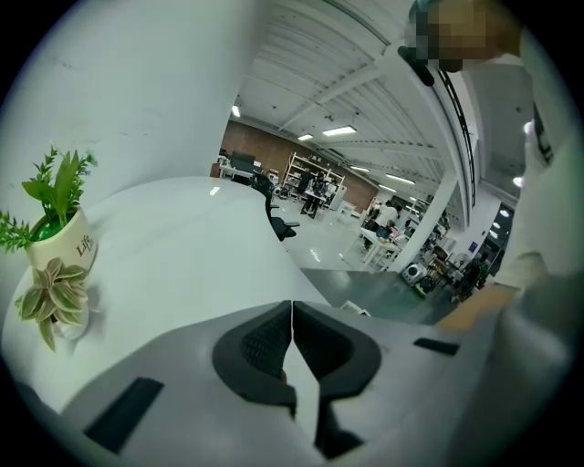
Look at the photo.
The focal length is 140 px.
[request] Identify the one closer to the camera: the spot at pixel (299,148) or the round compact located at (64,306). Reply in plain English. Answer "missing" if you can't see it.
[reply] missing
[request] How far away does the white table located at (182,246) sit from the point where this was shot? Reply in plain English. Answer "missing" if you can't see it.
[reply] From the viewpoint of this photo, the white table located at (182,246) is 22.2 centimetres away.
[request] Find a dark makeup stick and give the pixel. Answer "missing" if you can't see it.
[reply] missing
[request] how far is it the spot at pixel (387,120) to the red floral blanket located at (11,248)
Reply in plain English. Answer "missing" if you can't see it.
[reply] missing
